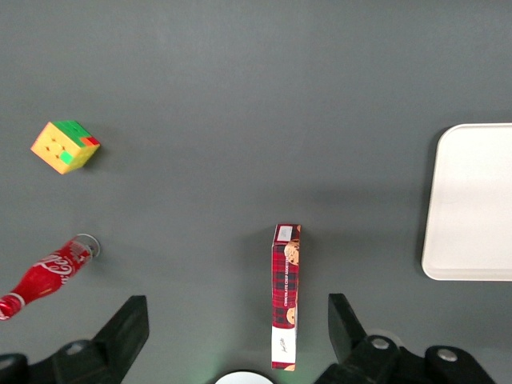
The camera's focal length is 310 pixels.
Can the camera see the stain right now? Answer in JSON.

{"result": false}

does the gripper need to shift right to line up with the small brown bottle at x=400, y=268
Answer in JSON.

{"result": null}

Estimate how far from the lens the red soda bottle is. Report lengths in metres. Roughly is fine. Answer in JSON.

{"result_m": 0.44}

